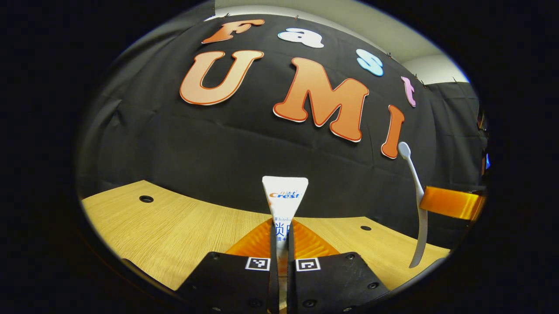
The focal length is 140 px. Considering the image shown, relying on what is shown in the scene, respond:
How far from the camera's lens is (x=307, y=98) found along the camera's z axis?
0.46m

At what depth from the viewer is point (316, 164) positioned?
1.708 ft

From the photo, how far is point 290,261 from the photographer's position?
0.211ft

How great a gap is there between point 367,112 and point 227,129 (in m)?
0.62

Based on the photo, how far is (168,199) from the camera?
1.239ft

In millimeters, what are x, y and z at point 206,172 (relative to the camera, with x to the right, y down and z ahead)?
(-266, 52, 462)

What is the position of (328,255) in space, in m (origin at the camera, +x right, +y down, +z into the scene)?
(0.030, 0.067, 0.063)

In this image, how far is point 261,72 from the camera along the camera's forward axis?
42.5cm

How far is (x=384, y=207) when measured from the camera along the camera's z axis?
64.4 centimetres

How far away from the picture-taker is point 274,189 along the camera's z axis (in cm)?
14.5

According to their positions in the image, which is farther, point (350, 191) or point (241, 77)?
point (350, 191)

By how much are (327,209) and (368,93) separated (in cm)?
66.9

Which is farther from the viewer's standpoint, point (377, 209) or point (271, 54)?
point (377, 209)

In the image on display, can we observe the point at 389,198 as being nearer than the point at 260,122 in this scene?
No

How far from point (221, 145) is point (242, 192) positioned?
20.6 cm

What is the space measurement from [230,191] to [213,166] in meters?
0.12

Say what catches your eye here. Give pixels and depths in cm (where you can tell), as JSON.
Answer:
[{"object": "toothpaste tube", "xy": [284, 198], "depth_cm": 13.8}, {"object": "toothbrush", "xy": [422, 224]}]

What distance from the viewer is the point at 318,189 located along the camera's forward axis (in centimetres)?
54.2
